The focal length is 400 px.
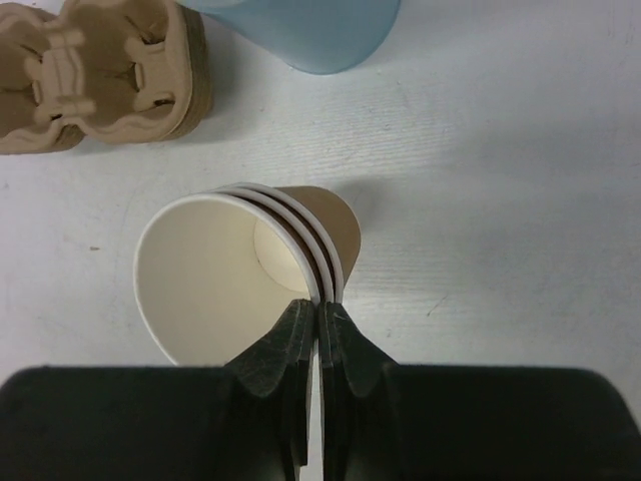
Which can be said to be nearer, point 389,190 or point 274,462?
point 274,462

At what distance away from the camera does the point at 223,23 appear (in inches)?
7.50

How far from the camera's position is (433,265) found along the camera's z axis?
0.292m

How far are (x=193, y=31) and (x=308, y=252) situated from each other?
190 mm

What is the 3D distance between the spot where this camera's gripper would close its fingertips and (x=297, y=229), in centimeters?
2.3

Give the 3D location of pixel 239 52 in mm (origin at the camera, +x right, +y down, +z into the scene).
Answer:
(-61, -145, 305)

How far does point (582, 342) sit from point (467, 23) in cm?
23.0

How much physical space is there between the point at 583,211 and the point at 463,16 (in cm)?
15.0

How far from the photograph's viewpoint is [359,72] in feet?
0.922

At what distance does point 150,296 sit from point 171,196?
0.626ft

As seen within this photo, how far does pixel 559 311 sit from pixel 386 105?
0.188 m

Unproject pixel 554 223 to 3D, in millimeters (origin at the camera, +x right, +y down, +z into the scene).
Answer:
(158, -10, 262)

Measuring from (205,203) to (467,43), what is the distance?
0.666ft

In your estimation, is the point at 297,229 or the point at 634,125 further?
the point at 634,125

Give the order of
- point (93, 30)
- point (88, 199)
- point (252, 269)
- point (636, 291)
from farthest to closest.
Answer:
point (88, 199)
point (93, 30)
point (636, 291)
point (252, 269)

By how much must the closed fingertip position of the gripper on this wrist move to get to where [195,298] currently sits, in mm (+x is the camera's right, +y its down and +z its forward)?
(-59, 11, 51)

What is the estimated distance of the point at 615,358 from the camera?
0.875 feet

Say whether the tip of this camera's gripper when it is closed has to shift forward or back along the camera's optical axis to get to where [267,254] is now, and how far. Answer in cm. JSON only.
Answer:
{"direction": "forward", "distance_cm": 8.0}

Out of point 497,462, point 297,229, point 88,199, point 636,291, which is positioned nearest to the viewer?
point 497,462

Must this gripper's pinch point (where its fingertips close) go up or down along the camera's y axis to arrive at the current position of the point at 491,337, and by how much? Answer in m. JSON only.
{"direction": "down", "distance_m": 0.054}

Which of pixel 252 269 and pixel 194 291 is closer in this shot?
pixel 194 291

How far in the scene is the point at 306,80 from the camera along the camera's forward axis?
29.4cm

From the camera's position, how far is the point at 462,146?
27.0 cm

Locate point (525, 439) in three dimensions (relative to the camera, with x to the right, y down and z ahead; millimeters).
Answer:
(15, 15, 29)

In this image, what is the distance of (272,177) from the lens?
1.040ft

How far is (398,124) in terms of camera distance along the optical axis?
28.0cm

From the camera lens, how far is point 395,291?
1.001ft
